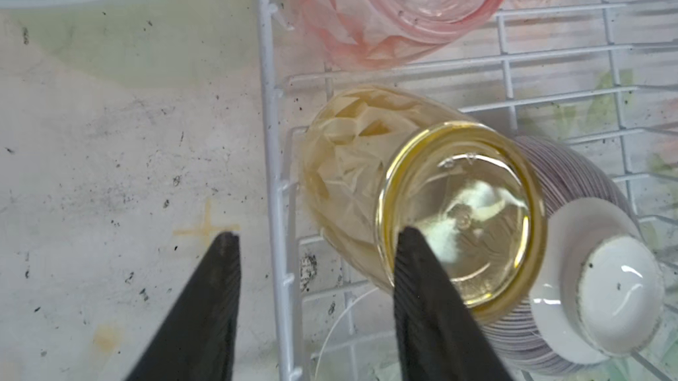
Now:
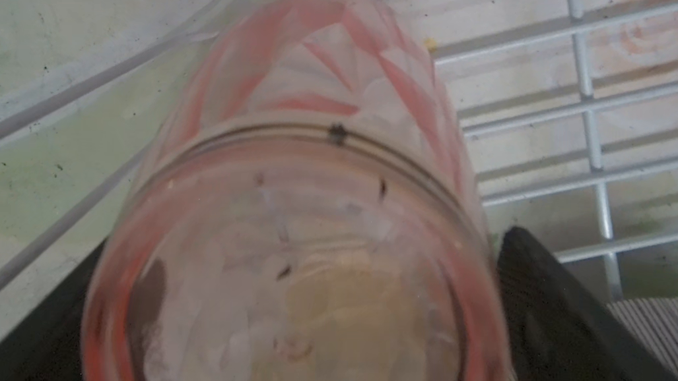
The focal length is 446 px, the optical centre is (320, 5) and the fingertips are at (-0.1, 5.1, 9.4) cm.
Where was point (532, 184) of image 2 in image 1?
[464, 82]
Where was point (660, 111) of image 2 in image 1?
[531, 48]
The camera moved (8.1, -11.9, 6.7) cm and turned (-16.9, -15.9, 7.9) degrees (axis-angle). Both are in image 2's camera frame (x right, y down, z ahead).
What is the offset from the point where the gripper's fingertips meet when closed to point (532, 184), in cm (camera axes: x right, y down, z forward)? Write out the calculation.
Match in image 1: (464, 82)
Lens distortion: small
Corrected for the turn = (464, 82) rotated by (16.9, 15.9, -7.9) degrees = (620, -83)
Shift in y = -83 - 184 = -267 px
Pixels from centre = -83 - 5 = -88 px
Depth = (focal length * move down - pixels from centre * move ahead) / shift = (446 * (-11.9) - (-88) * 6.7) / (-267) = (-5307.4 - (-589.6)) / (-267) = -4717.8 / (-267) = 17.7 cm
Right of the camera: about 8.5 cm
Down from the camera: about 6.7 cm
From the fingertips = (right, down, depth) - fingertips = (8.5, 6.7, 17.7) - (-0.1, 5.1, 9.4) = (8.6, 1.6, 8.3) cm
Between the fingers? no
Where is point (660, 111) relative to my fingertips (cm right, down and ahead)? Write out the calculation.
Match in image 1: (531, 48)
Lens distortion: small
Corrected for the turn = (531, 48) rotated by (16.9, 15.9, -7.9) degrees = (715, -137)
Shift in y = -137 - 111 = -248 px
Pixels from centre = -137 - 5 = -142 px
Depth = (focal length * move down - pixels from centre * move ahead) / shift = (446 * (-11.9) - (-142) * 6.7) / (-248) = (-5307.4 - (-951.4)) / (-248) = -4356 / (-248) = 17.6 cm
Right of the camera: about 13.5 cm
Down from the camera: about 4.0 cm
From the fingertips = (right, down, depth) - fingertips = (13.5, 4.0, 17.6) - (-0.1, 5.1, 9.4) = (13.6, -1.1, 8.2) cm
Between the fingers? no
